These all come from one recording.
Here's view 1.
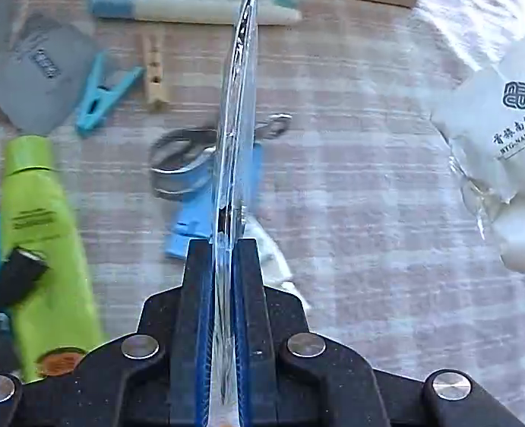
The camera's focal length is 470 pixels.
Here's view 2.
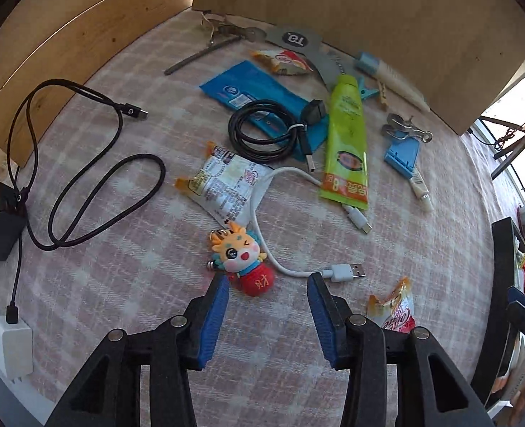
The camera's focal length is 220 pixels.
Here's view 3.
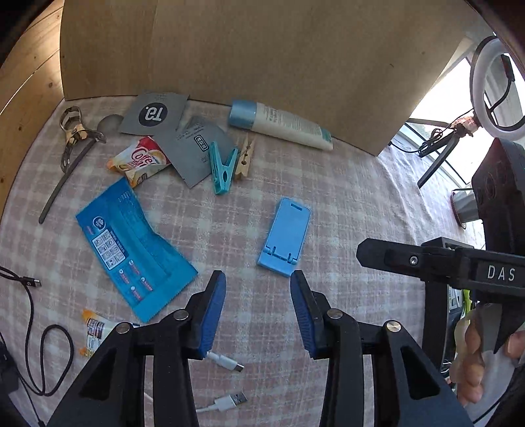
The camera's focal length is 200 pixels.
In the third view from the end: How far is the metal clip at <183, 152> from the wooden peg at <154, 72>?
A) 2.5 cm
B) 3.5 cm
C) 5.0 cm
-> C
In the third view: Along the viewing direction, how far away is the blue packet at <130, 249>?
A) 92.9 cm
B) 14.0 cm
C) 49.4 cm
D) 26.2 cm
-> B
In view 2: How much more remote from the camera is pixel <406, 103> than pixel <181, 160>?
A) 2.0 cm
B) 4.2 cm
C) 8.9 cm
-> C
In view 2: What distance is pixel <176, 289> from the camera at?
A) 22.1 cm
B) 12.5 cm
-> B
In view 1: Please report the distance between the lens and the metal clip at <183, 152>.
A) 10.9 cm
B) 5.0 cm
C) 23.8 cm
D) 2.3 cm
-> C
